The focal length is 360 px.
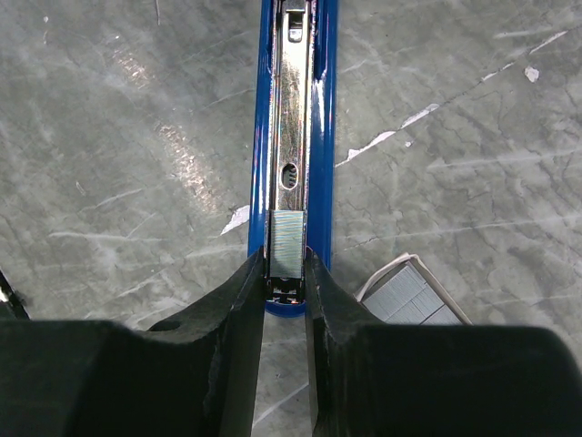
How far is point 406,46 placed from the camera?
15.6 centimetres

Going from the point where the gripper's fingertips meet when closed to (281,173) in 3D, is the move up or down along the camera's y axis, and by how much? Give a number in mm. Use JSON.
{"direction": "up", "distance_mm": 35}

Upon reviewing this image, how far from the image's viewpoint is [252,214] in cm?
15.7

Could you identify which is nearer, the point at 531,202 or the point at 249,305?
the point at 249,305

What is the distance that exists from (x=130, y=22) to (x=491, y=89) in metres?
0.164

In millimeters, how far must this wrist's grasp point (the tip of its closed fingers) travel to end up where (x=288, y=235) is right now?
18

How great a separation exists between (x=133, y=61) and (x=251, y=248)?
100 mm

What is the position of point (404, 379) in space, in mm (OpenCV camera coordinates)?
(9, 14, 31)

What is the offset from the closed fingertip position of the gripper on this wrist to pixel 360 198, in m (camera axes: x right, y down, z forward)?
(0.033, -0.026, 0.011)

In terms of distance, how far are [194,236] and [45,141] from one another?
0.082m

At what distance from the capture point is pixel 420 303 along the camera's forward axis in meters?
0.151

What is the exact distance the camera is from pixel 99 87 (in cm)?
16.2

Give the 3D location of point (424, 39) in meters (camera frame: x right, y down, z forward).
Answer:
(0.055, -0.077, 0.155)

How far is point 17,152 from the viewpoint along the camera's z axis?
165 mm

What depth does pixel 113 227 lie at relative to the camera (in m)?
0.165

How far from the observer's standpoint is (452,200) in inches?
6.23

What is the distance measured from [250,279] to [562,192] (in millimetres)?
143

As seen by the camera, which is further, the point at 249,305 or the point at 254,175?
the point at 254,175

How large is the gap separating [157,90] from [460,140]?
0.450ft

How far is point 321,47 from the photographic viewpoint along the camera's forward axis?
0.501 feet

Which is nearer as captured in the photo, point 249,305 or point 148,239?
point 249,305

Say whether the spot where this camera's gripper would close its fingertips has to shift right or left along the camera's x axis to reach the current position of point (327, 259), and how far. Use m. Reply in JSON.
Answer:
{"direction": "right", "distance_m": 0.019}

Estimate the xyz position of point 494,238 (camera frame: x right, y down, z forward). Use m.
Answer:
(0.088, 0.010, 0.158)

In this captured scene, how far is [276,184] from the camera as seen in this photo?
5.32 inches
